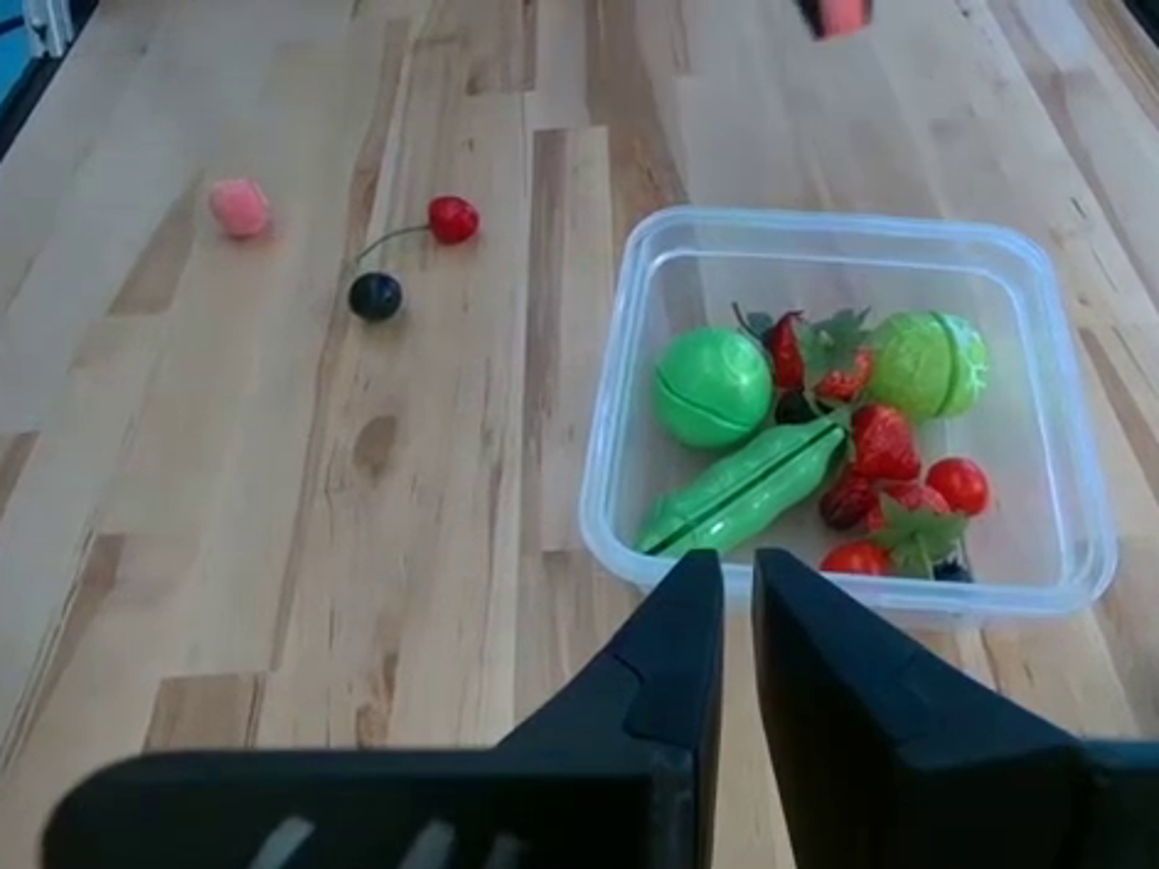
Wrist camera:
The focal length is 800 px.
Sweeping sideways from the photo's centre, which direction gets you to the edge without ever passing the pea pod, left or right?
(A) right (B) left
B
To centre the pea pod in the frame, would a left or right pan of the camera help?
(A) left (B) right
B
